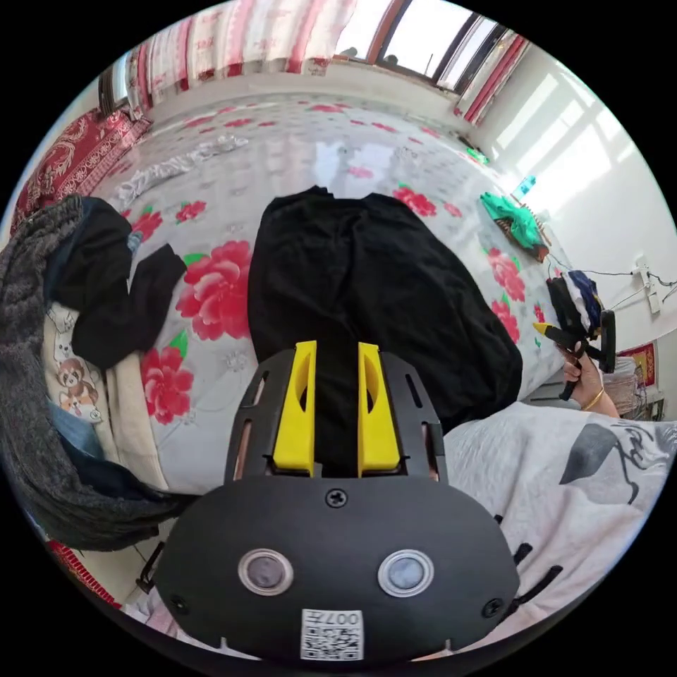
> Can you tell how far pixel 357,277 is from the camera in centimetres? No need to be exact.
37 centimetres
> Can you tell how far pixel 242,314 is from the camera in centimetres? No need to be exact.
31 centimetres
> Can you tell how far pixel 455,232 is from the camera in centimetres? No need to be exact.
49 centimetres
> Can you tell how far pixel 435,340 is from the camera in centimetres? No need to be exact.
37 centimetres
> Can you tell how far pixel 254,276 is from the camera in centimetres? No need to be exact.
33 centimetres
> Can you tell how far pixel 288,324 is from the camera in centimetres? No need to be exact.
33 centimetres
